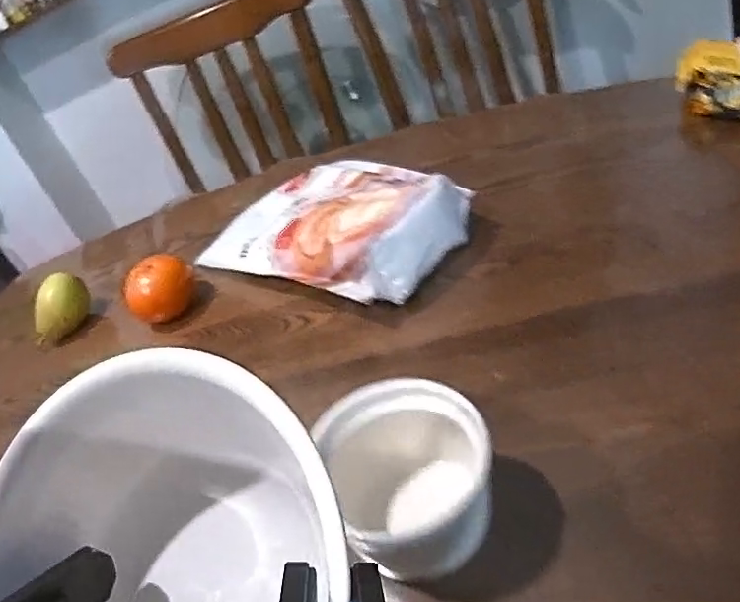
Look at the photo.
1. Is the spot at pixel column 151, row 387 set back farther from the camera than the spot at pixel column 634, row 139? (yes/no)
no
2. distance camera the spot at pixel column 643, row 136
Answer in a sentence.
I'd estimate 20.3 inches.
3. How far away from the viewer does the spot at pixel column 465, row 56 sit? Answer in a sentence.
The depth is 46.2 inches.
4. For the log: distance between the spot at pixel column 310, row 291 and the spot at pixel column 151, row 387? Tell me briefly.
About 13.1 inches apart.
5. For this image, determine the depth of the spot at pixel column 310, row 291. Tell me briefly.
Close to 18.5 inches.
